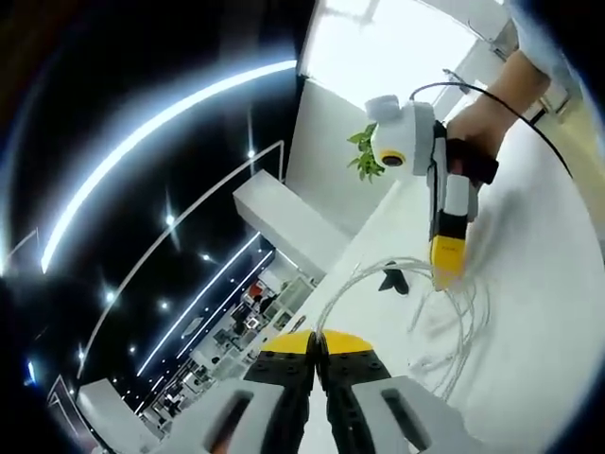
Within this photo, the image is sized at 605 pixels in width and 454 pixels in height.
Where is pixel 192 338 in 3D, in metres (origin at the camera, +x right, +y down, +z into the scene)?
(-3.027, 2.527, 3.908)

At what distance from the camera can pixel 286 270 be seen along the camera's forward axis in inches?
177.84

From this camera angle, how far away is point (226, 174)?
2440 millimetres

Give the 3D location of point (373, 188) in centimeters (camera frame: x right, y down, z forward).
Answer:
(82.5, -65.9, 252.3)

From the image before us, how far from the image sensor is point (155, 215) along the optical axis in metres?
1.842

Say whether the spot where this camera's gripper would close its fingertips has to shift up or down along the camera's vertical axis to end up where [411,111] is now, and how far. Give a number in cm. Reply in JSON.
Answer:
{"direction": "up", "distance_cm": 15.9}

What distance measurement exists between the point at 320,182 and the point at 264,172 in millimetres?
917

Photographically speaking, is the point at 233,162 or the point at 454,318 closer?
the point at 454,318

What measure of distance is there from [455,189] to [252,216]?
2775 millimetres

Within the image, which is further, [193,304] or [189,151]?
[193,304]

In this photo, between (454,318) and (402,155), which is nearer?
(454,318)

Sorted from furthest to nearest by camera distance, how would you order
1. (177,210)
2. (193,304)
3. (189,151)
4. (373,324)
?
(193,304)
(177,210)
(189,151)
(373,324)

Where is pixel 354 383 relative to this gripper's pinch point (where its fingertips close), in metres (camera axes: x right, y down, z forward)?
(0.018, 0.002, -0.067)

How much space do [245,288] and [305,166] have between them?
3024mm

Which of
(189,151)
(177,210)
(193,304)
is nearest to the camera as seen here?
(189,151)

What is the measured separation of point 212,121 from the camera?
1.687 meters

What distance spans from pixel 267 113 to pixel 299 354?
8.929 ft

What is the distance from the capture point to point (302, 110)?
231.9 cm

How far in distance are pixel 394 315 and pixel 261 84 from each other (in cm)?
249.1

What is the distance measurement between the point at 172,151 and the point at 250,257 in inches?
125.17

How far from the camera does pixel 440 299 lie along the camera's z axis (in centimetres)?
15.7

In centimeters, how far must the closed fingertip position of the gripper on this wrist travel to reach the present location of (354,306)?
25.2

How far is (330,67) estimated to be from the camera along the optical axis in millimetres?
1627

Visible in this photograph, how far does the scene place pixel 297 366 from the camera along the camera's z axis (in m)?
0.069

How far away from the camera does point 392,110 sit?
0.450ft

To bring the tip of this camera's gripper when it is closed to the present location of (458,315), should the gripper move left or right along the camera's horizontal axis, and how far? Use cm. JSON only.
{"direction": "right", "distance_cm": 11.8}

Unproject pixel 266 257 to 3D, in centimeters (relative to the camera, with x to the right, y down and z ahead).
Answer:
(-106.0, 45.4, 449.9)
